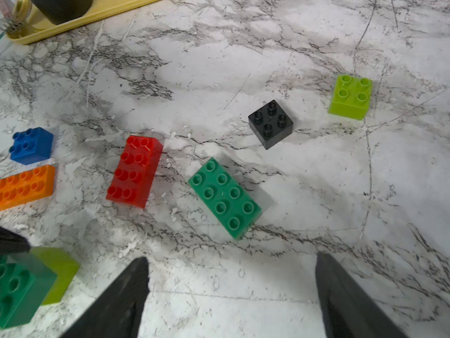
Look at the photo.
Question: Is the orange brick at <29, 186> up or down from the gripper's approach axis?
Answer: Down.

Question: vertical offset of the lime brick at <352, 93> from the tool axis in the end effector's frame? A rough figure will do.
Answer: Up: 3cm.

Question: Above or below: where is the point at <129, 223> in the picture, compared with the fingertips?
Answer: Above.

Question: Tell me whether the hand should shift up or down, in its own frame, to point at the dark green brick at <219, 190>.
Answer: Down.

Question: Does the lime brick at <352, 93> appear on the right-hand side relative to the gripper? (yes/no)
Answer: Yes.

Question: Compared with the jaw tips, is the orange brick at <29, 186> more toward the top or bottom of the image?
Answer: Top.

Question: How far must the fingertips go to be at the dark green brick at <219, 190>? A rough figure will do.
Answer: 11cm.

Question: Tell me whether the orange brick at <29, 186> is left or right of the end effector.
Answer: Left.

